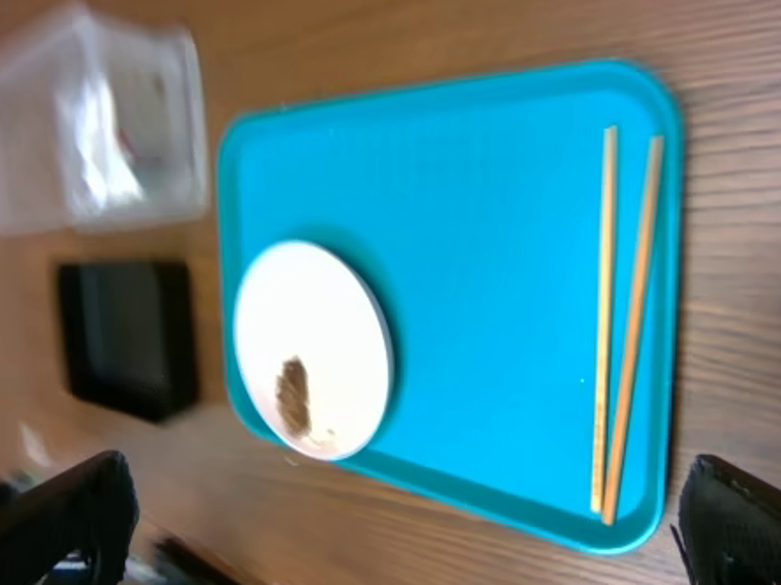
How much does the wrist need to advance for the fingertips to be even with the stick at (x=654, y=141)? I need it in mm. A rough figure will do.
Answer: About 255mm
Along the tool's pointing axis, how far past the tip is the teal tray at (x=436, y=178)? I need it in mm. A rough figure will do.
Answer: About 343mm
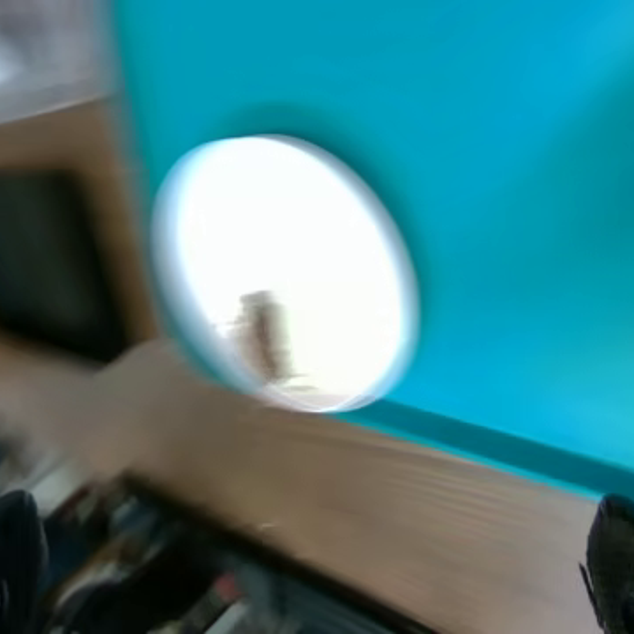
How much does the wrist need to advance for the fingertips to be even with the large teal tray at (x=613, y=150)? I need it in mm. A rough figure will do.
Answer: About 180mm
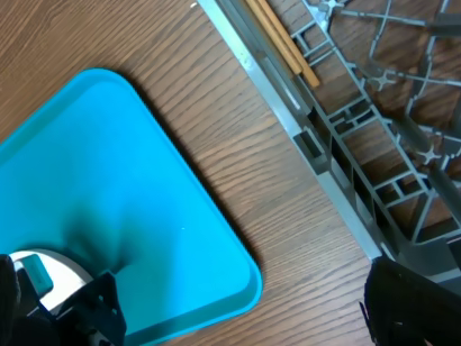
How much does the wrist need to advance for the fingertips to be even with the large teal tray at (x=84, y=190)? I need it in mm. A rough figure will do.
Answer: About 292mm
